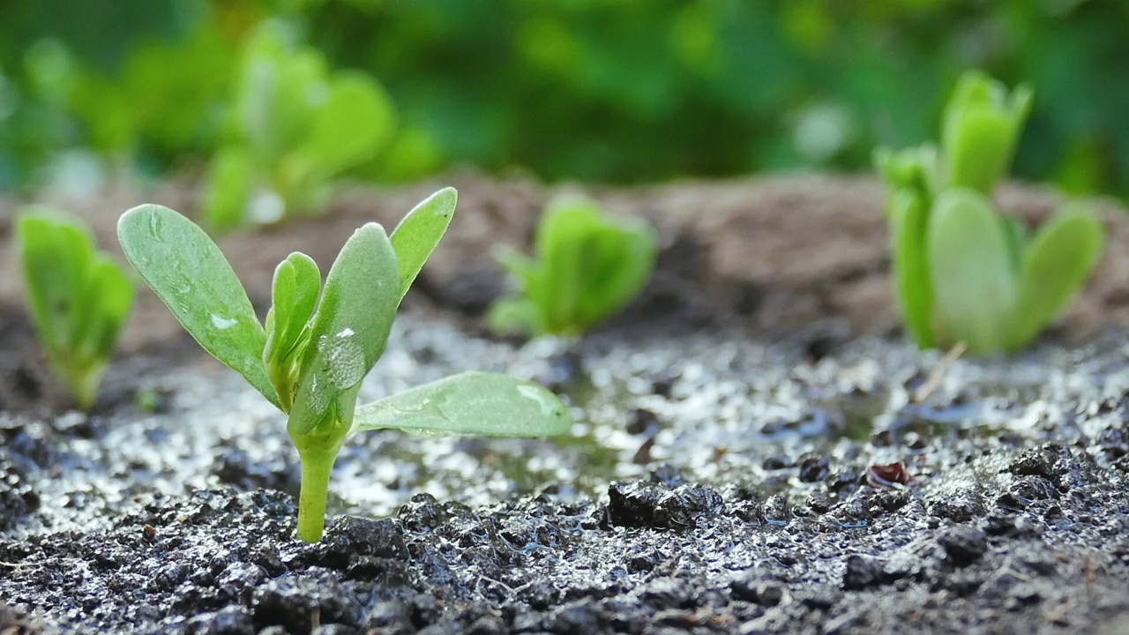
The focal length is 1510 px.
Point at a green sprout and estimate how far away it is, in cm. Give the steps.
Location: (327, 337)
Edges: (121, 242), (561, 432)
Size in pixels = √((561 - 121)² + (432 - 242)²) = 479 px
True size ≈ 6.4 cm
Distance from the camera = focal length × true size / size in pixels = 1510 × 6.4 / 479 = 20.2 cm
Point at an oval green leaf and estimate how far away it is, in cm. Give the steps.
Location: (470, 408)
Edges: (357, 410), (567, 408)
Size in pixels = √((567 - 357)² + (410 - 408)²) = 210 px
True size ≈ 2.8 cm
Distance from the camera = focal length × true size / size in pixels = 1510 × 2.8 / 210 = 20.1 cm
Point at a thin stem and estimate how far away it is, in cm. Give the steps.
Location: (314, 490)
Edges: (307, 541), (319, 447)
Size in pixels = √((319 - 307)² + (541 - 447)²) = 95 px
True size ≈ 1.3 cm
Distance from the camera = focal length × true size / size in pixels = 1510 × 1.3 / 95 = 20.7 cm
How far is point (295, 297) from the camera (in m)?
0.203
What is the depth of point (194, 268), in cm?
20.4
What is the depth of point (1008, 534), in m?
0.198
